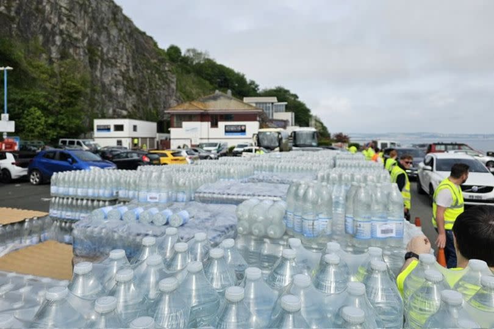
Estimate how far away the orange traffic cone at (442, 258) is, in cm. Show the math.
Edges: (439, 248), (442, 266)
True size ≈ 30.2 cm
Size in pixels = √((442 − 439)² + (266 − 248)²) = 18 px
Focal length ≈ 310 px
Distance from the camera = focal length × true size / size in pixels = 310 × 30.2 / 18 = 520.1 cm
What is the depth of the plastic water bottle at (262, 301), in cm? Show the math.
Edges: (256, 267), (264, 328)
True size ≈ 33.5 cm
Size in pixels = √((264 − 256)² + (328 − 267)²) = 62 px
Distance from the camera = focal length × true size / size in pixels = 310 × 33.5 / 62 = 167.5 cm
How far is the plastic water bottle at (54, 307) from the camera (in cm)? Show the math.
Edges: (31, 322), (84, 322)
True size ≈ 25.5 cm
Size in pixels = 84 − 31 = 53 px
Distance from the camera = focal length × true size / size in pixels = 310 × 25.5 / 53 = 149.2 cm
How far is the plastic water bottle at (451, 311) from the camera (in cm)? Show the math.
Edges: (423, 326), (478, 326)
True size ≈ 25.2 cm
Size in pixels = 478 − 423 = 55 px
Distance from the camera = focal length × true size / size in pixels = 310 × 25.2 / 55 = 142.0 cm
